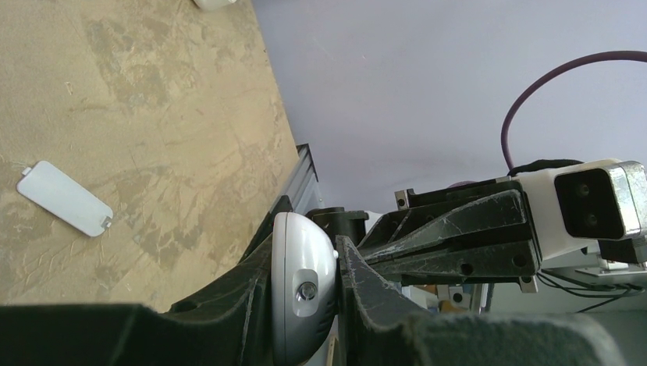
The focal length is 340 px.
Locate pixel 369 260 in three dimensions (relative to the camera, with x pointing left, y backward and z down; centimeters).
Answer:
(-2.8, -20.7, 4.8)

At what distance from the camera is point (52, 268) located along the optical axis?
223 millimetres

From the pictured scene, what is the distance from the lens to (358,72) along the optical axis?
683 mm

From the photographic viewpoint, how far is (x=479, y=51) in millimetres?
630

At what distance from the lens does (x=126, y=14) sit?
1.038 ft

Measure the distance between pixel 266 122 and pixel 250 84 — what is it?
69 millimetres

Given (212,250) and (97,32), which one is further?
(212,250)

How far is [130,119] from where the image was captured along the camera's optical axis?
0.304 meters

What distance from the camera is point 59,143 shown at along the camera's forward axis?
240 mm

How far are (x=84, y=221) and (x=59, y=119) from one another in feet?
0.246

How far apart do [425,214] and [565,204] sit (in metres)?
0.087

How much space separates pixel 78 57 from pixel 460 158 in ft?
2.234

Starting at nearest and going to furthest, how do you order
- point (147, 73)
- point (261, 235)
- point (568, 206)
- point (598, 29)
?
point (568, 206)
point (147, 73)
point (261, 235)
point (598, 29)

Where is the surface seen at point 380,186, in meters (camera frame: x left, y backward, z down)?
(-0.136, -0.796, 0.009)

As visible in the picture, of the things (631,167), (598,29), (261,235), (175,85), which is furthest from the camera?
(598,29)

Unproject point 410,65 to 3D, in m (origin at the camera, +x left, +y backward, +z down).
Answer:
(-0.172, -0.661, -0.232)

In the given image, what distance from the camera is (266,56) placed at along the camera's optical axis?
629 millimetres

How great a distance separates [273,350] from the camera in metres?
0.090

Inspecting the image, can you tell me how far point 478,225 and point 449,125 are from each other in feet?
1.770

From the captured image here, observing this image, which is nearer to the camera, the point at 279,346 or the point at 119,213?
the point at 279,346

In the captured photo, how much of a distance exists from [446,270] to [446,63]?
1.784ft

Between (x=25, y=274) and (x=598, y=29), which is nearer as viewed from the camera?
(x=25, y=274)

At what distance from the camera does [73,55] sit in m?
0.260
